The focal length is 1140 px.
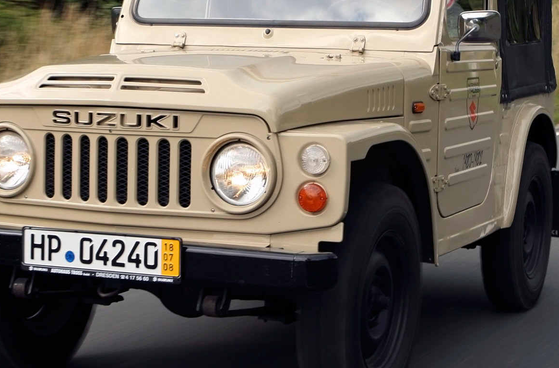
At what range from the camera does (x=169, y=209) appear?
13.3ft

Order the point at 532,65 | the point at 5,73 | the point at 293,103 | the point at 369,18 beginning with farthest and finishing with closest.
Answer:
1. the point at 5,73
2. the point at 532,65
3. the point at 369,18
4. the point at 293,103

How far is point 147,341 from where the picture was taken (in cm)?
547

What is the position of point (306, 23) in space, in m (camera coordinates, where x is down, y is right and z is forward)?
(-0.73, 0.12, 5.13)

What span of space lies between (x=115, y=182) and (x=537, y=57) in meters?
3.21

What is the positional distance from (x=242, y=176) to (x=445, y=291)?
297 centimetres

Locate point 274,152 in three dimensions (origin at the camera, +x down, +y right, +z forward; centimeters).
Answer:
(-11, -2, 392)

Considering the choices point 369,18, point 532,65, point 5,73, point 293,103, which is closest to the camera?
point 293,103

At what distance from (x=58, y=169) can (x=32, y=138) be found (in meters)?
0.16

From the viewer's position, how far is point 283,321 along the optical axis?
14.2ft

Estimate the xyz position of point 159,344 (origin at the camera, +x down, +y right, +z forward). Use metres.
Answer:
(0.76, -0.57, 5.42)

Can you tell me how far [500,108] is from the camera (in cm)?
578

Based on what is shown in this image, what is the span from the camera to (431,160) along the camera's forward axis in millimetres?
4845

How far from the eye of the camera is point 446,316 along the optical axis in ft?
19.9

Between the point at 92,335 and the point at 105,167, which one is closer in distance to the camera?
the point at 105,167

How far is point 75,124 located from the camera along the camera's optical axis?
13.6ft

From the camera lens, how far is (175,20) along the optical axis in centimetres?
545

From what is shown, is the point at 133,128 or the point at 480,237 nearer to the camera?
the point at 133,128

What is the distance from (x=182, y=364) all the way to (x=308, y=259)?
60.6 inches

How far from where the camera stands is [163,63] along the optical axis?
442 centimetres

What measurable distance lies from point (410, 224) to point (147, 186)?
1.04 m

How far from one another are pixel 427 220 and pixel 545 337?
1.27 metres

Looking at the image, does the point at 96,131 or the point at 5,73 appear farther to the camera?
the point at 5,73
